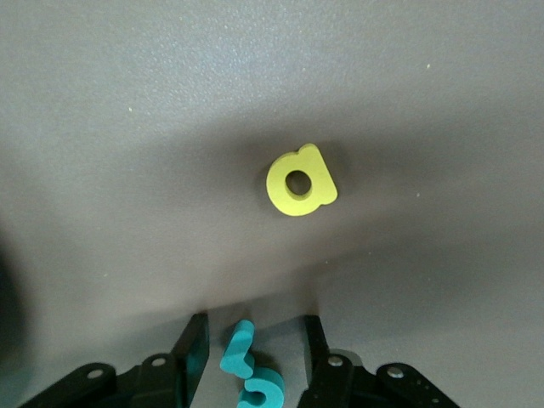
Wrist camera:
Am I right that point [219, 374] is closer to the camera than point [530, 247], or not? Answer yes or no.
No
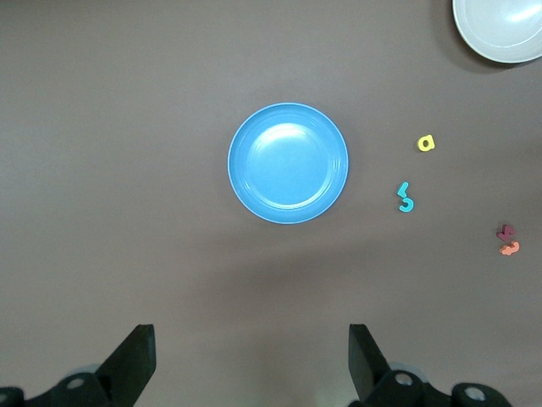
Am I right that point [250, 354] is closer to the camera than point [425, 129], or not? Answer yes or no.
No
